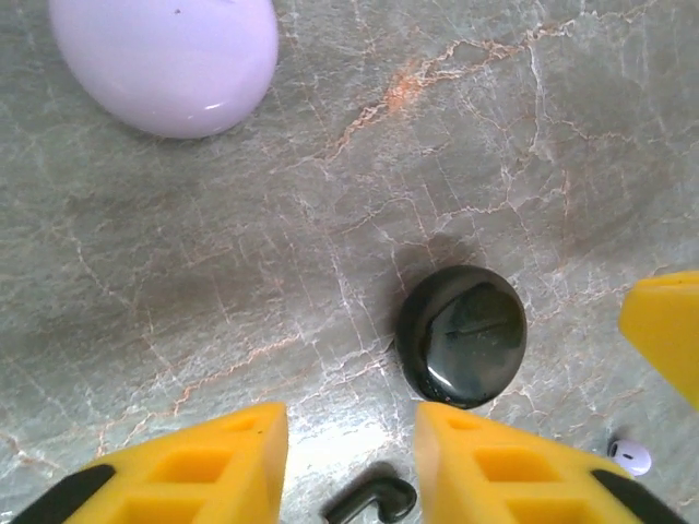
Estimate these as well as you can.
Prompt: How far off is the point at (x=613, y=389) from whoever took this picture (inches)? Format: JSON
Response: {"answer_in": 8.1}

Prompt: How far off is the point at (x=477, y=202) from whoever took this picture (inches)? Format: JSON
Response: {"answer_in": 6.3}

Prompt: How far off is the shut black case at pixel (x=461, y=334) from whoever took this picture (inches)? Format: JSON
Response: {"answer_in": 5.3}

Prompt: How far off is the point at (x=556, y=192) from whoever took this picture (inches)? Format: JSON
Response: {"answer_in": 7.0}

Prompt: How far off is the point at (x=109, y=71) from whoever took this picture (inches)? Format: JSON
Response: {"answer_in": 3.6}

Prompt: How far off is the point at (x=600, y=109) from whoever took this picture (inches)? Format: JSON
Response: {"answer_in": 7.2}

